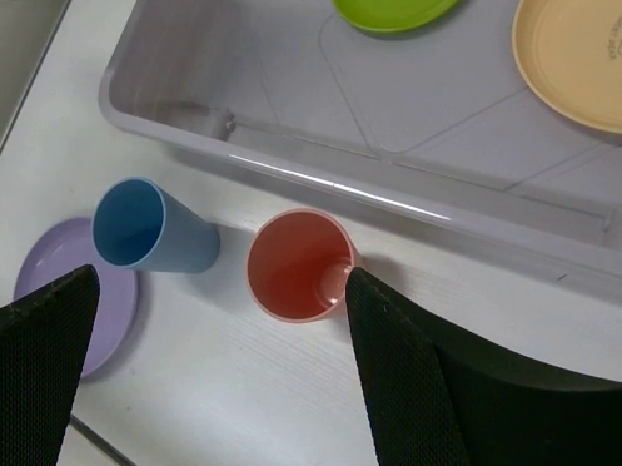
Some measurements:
Should you shift left or right to be lined up with the blue cup? Use a full sentence.
Answer: In this image, the blue cup sits on the gripper's left.
Advance the TCP 160 millimeters along its approach direction: would it remain short of the blue cup? Yes or no?
Answer: Yes
